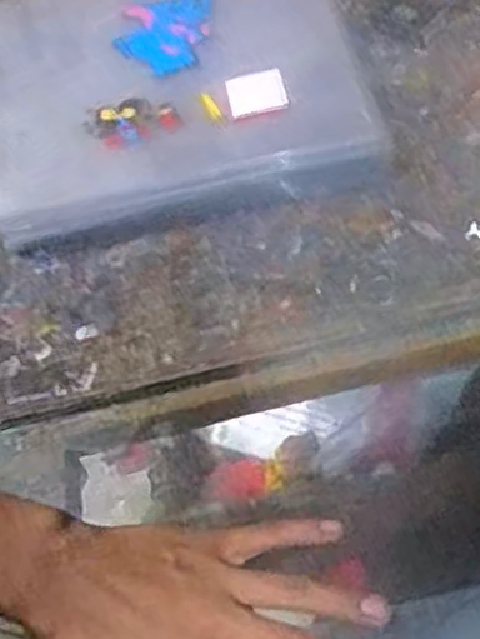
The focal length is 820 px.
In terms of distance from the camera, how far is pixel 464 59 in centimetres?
63.3

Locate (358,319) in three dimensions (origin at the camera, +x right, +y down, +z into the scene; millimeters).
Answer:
(76, 0, 524)

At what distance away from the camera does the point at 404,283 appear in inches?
20.99

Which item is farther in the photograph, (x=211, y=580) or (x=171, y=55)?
(x=171, y=55)

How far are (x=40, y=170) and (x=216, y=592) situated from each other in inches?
12.01

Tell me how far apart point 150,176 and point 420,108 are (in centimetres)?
21.6

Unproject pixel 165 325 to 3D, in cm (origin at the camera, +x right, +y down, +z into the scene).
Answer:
(-4.7, 0.3, 54.9)

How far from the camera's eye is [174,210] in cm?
57.3

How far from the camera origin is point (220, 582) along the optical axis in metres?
0.43

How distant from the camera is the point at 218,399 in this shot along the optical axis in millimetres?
526

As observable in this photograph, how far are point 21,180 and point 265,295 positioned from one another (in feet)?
0.59

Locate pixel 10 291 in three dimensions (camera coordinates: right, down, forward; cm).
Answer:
(-15.5, -2.0, 58.5)

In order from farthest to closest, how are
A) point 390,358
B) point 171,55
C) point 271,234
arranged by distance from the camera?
1. point 171,55
2. point 271,234
3. point 390,358

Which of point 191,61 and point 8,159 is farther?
point 191,61

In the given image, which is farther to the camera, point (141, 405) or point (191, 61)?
point (191, 61)

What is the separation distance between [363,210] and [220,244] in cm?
10.2

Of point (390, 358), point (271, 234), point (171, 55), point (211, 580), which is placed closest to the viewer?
point (211, 580)

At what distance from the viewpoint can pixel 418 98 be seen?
62.1cm

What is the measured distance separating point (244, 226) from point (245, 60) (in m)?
0.13

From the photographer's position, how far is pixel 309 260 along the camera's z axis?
55.8 centimetres

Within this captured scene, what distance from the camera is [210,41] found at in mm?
630

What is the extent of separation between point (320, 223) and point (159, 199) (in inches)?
4.43

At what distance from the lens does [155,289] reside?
56.4 centimetres
